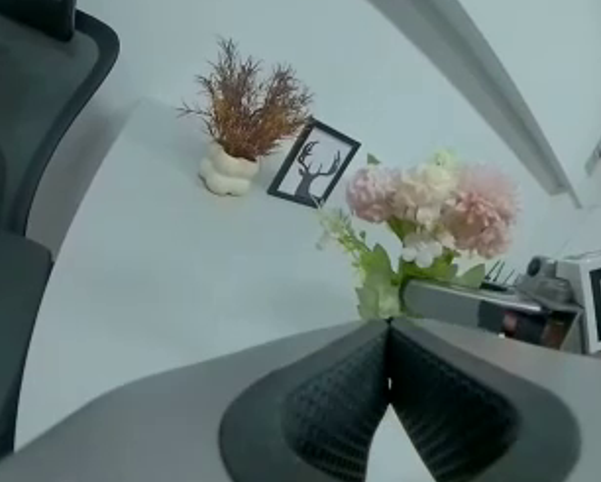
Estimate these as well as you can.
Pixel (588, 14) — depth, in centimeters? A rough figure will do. 70 cm
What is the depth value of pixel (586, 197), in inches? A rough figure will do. 75 in
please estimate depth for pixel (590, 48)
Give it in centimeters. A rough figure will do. 84 cm
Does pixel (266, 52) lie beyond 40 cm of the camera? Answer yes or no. Yes
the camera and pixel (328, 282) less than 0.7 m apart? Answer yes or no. Yes
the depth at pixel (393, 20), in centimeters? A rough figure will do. 75 cm
